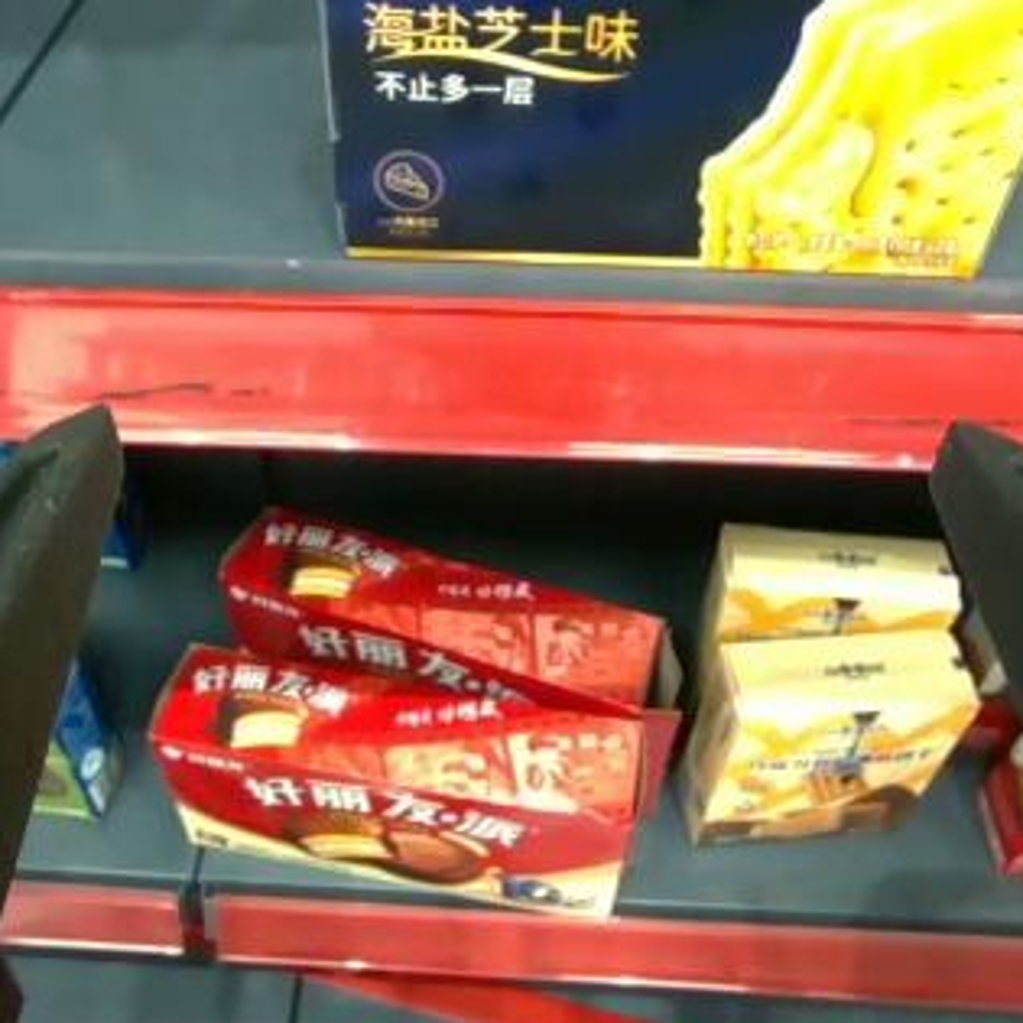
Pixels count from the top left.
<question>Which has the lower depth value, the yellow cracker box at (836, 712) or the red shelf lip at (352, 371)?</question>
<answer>red shelf lip</answer>
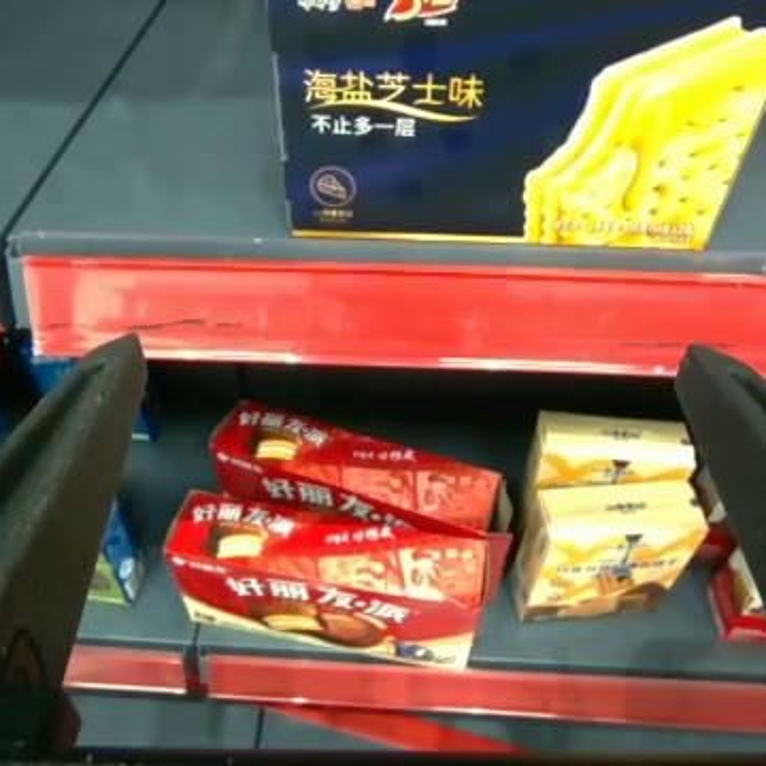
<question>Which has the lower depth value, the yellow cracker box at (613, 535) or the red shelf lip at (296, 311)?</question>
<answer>red shelf lip</answer>
